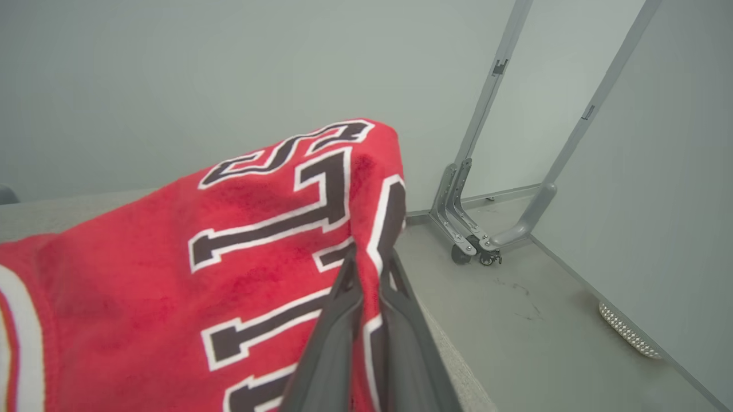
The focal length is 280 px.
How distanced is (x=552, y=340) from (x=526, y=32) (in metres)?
0.748

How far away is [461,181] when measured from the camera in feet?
2.900

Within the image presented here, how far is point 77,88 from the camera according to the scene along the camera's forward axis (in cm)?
42.3

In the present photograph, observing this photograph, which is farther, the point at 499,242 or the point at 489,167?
the point at 489,167

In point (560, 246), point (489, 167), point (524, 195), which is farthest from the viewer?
point (524, 195)

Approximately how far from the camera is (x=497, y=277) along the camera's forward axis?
0.799 m

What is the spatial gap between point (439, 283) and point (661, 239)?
462 mm

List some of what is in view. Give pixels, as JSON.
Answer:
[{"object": "garment", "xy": [172, 274]}]

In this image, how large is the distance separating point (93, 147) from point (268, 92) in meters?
0.321

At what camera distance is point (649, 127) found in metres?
0.528

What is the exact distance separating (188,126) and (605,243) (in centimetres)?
90.6

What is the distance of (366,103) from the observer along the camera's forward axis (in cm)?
63.5

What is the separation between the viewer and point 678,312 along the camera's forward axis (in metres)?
0.516

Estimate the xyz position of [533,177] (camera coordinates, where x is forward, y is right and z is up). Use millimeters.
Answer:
(1097, 662, 197)

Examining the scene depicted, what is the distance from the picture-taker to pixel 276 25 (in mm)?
482

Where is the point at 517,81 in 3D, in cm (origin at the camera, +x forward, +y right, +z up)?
(75.2, 41.5, 39.7)

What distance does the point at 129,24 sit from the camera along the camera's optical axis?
40.6 centimetres
